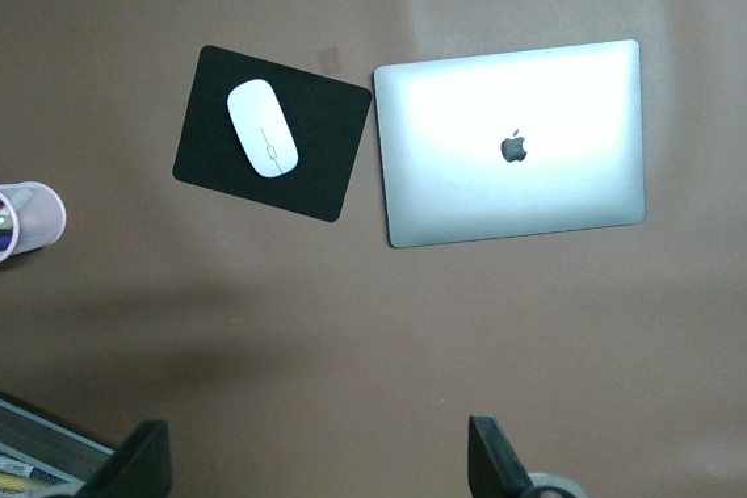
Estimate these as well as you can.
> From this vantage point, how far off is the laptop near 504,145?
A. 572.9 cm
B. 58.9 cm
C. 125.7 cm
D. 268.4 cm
B
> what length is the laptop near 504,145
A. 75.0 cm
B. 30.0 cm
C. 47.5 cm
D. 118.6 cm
B
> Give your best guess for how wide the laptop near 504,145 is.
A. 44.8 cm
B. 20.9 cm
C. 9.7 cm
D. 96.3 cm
B
